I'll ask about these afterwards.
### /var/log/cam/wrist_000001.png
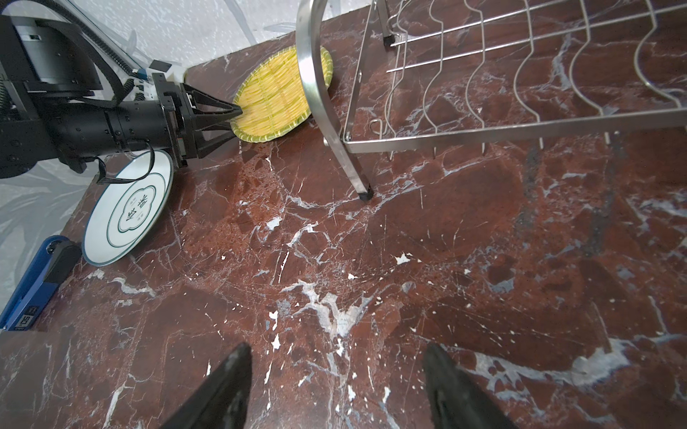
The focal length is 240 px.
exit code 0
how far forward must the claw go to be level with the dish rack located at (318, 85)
0.116 m
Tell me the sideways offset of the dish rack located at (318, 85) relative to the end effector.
0.008 m to the left
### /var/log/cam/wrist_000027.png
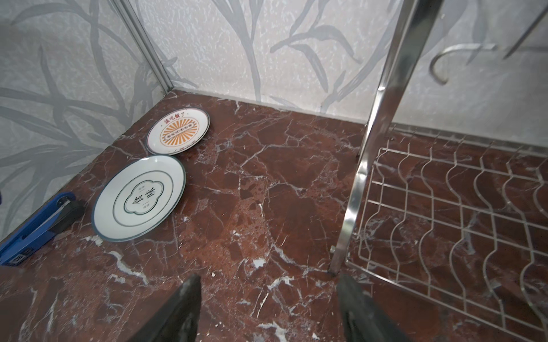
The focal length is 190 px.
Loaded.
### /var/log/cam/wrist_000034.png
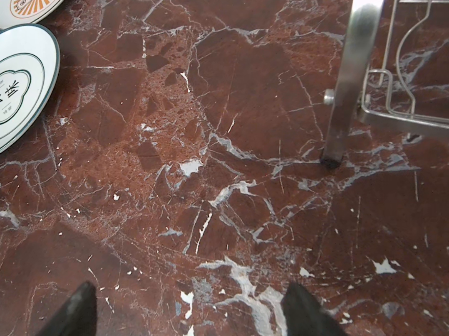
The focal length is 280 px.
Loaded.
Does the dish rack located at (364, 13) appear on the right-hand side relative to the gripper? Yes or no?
yes
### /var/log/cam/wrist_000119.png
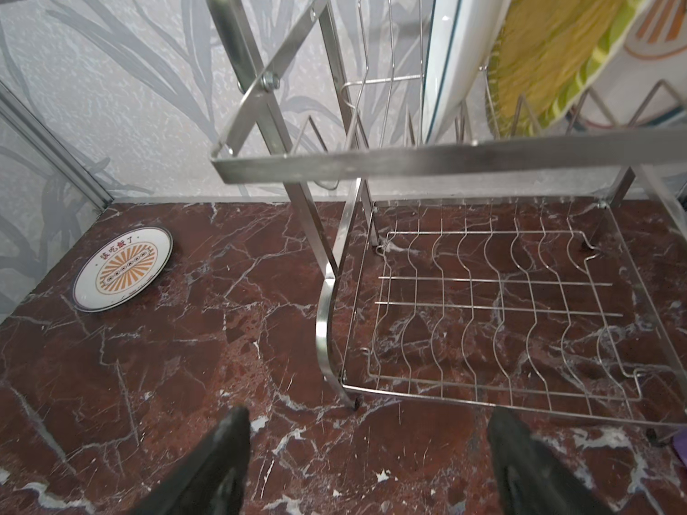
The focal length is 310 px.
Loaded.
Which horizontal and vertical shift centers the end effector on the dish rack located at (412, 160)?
0.018 m to the right, 0.064 m up
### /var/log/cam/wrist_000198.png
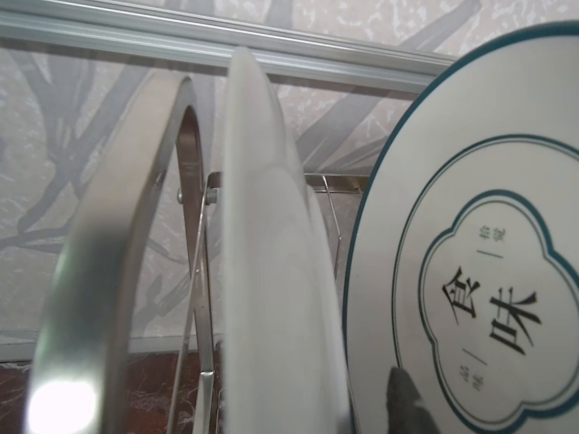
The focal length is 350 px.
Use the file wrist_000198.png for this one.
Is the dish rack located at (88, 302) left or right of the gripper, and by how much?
0.047 m to the left
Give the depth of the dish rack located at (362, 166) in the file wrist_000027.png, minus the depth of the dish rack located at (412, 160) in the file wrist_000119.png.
0.103 m
